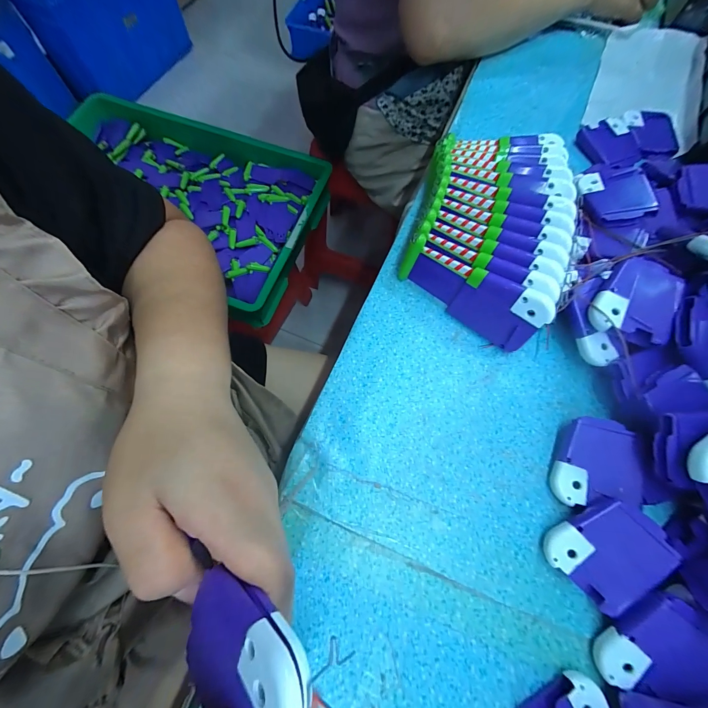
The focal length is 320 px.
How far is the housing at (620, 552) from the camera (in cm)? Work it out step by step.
Endpoints: (573, 516), (648, 592)
Physical size ~ 6.8 cm
Apparent size = sqrt((648 - 573)**2 + (592 - 516)**2) = 107 px
Distance from the camera = focal length * physical size / apparent size = 320 * 6.8 / 107 = 20.3 cm
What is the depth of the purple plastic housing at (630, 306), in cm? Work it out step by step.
Endpoints: (592, 300), (673, 325)
Physical size ~ 6.2 cm
Apparent size = sqrt((673 - 592)**2 + (325 - 300)**2) = 85 px
Distance from the camera = focal length * physical size / apparent size = 320 * 6.2 / 85 = 23.3 cm
